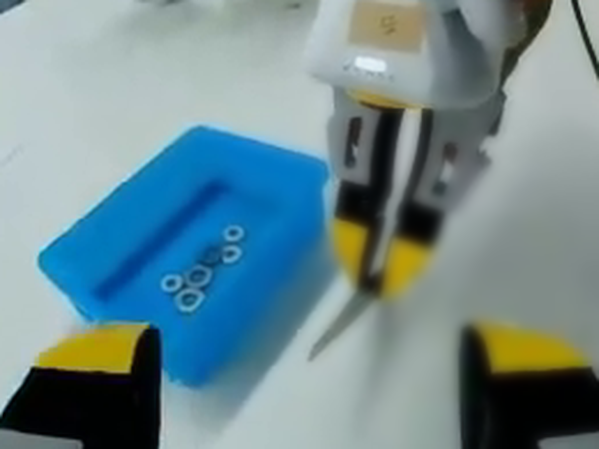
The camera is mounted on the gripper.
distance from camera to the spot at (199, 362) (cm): 26
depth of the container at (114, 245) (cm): 32
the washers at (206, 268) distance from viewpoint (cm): 33
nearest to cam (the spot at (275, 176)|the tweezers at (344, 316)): tweezers at (344, 316)
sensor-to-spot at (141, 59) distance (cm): 59
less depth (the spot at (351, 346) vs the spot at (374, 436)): spot at (374, 436)
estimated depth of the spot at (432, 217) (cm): 24
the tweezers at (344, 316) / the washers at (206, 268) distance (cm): 10
